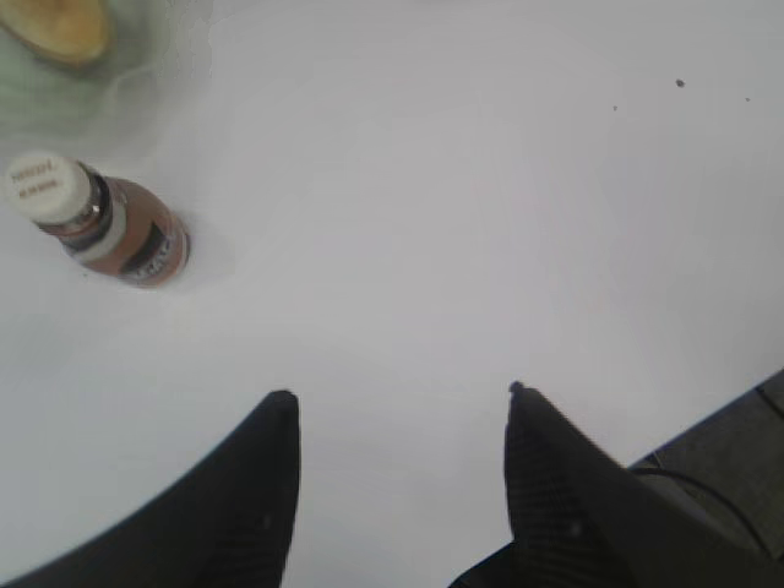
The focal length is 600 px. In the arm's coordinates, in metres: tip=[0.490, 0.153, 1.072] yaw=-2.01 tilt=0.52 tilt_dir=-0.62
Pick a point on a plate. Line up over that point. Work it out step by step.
Plate: at (135, 86)
Spot straight below the gripper: (352, 380)
Gap right in the image ≈ -0.161 m
Gap up in the image ≈ 0.209 m
Image right, in the arm's axes = (cos(yaw), sin(yaw)) = (cos(-2.01), sin(-2.01)) = (-0.425, -0.905)
Image up, in the arm's axes = (-sin(yaw), cos(yaw)) = (0.905, -0.425)
Move = gap right * image right + gap up * image up = -0.161 * (-0.425, -0.905) + 0.209 * (0.905, -0.425) = (0.258, 0.057) m
Goal = tip + move = (0.490, 0.153) + (0.258, 0.057) = (0.748, 0.210) m
Distance to move = sqrt(0.258^2 + 0.057^2) = 0.264 m
Already lined up (within 0.02 m)? 0.264 >= 0.02, so no
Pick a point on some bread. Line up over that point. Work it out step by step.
Bread: at (55, 28)
Spot straight below the gripper: (352, 380)
Gap right in the image ≈ -0.192 m
Gap up in the image ≈ 0.218 m
Image right, in the arm's axes = (cos(yaw), sin(yaw)) = (cos(-2.01), sin(-2.01)) = (-0.425, -0.905)
Image up, in the arm's axes = (-sin(yaw), cos(yaw)) = (0.905, -0.425)
Move = gap right * image right + gap up * image up = -0.192 * (-0.425, -0.905) + 0.218 * (0.905, -0.425) = (0.279, 0.081) m
Goal = tip + move = (0.490, 0.153) + (0.279, 0.081) = (0.769, 0.234) m
Distance to move = sqrt(0.279^2 + 0.081^2) = 0.291 m
Already lined up (within 0.02 m)? 0.291 >= 0.02, so no
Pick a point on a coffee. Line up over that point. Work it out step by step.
Coffee: at (104, 221)
Spot straight below the gripper: (352, 380)
Gap right in the image ≈ -0.128 m
Gap up in the image ≈ 0.082 m
Image right, in the arm's axes = (cos(yaw), sin(yaw)) = (cos(-2.01), sin(-2.01)) = (-0.425, -0.905)
Image up, in the arm's axes = (-sin(yaw), cos(yaw)) = (0.905, -0.425)
Move = gap right * image right + gap up * image up = -0.128 * (-0.425, -0.905) + 0.082 * (0.905, -0.425) = (0.129, 0.081) m
Goal = tip + move = (0.490, 0.153) + (0.129, 0.081) = (0.619, 0.234) m
Distance to move = sqrt(0.129^2 + 0.081^2) = 0.152 m
Already lined up (within 0.02 m)? 0.152 >= 0.02, so no
